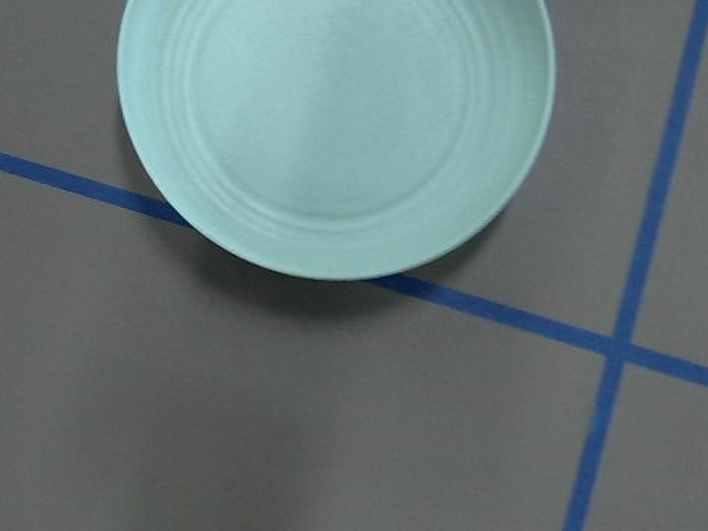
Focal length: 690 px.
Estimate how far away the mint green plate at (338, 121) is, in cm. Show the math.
Physical size ≈ 22.2 cm
Edge pixels: (127, 124), (547, 124)
Apparent size = 547 - 127 = 420 px
Depth = focal length · physical size / apparent size = 690 · 22.2 / 420 = 36.5 cm
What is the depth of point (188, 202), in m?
0.37
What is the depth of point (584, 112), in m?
0.39
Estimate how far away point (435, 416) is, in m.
0.38
